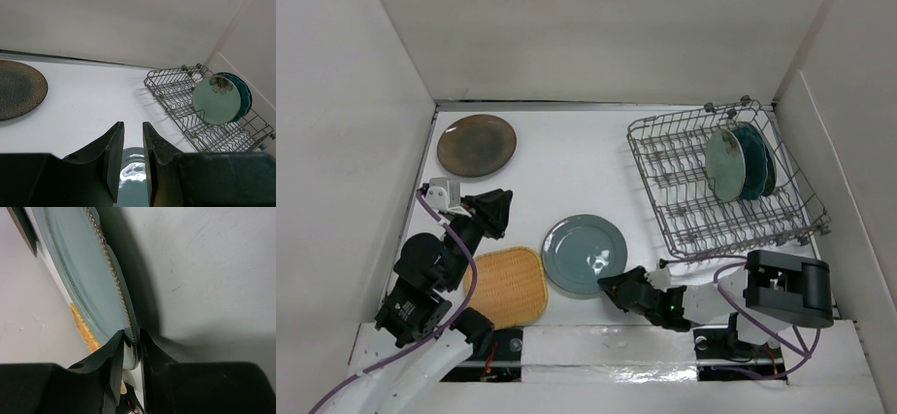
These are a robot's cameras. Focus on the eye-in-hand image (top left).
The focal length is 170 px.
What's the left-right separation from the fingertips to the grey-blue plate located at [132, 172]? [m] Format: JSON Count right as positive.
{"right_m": -0.014}
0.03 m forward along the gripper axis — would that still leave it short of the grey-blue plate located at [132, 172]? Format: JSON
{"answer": true}
